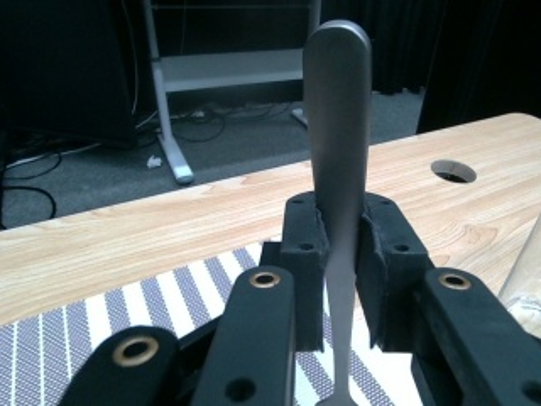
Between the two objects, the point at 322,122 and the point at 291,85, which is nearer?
the point at 322,122

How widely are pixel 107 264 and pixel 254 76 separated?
161.1 centimetres

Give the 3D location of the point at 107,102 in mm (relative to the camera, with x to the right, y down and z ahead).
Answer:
(-596, -370, 1397)

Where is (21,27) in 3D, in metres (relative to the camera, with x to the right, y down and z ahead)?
(-0.846, -0.597, 1.317)

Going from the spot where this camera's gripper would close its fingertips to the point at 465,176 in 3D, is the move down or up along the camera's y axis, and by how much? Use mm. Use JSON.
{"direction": "up", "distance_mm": 35}

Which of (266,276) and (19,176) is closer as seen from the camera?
(266,276)

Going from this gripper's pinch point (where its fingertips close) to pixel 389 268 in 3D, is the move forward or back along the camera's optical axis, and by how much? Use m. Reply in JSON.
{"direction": "back", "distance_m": 0.037}

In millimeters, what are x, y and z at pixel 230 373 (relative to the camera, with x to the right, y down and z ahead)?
(-5, 23, 49)

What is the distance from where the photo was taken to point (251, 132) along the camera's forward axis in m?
1.85

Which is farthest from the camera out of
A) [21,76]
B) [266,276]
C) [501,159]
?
[21,76]

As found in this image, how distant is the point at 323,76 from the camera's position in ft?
0.26

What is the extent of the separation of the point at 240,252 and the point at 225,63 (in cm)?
154.5

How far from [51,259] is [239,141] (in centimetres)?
153.2

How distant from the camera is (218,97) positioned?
2046 mm

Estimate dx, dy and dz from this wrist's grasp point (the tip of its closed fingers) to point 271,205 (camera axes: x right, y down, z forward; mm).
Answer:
(-19, -5, 225)

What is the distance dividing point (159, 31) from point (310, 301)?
1.78 metres

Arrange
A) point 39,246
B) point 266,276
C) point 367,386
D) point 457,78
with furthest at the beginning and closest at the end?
point 457,78, point 39,246, point 367,386, point 266,276

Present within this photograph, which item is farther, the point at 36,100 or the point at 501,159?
the point at 36,100

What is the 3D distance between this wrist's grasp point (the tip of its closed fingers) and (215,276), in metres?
0.17

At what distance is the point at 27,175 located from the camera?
1.50 m

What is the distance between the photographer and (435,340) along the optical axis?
0.06 m

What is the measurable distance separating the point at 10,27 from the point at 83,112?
0.34 m

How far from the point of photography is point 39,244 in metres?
0.29

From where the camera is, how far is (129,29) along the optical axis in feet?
5.21

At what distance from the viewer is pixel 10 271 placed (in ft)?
0.89

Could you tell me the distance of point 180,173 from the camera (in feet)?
4.82

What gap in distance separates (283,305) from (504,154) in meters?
0.47
